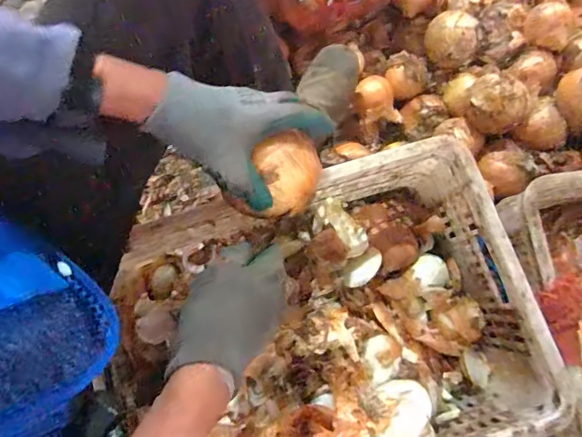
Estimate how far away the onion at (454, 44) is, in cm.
79.3
